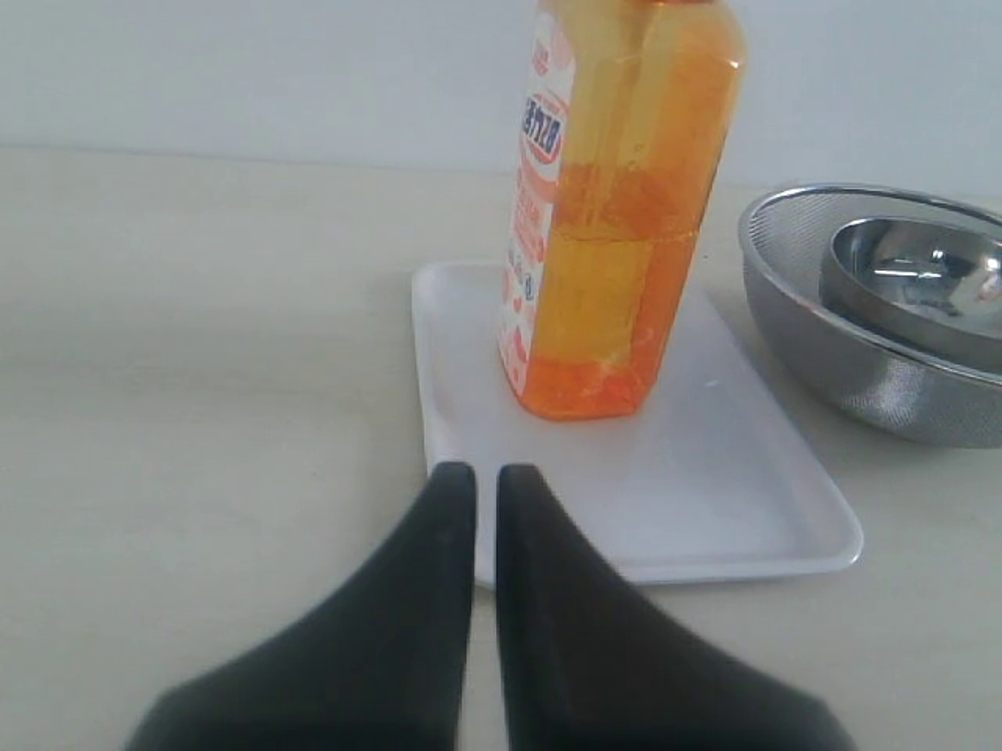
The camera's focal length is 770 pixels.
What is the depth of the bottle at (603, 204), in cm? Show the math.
True size ≈ 9.3 cm
Opposite edges: (513, 191), (702, 220)
Size in the image = √((702 − 513)² + (220 − 191)²) = 191 px
Depth = focal length × true size ÷ size in the image = 770 × 9.3 ÷ 191 = 37.5 cm
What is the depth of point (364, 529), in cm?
33.6
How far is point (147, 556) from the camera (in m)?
0.32
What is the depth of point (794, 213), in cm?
50.4
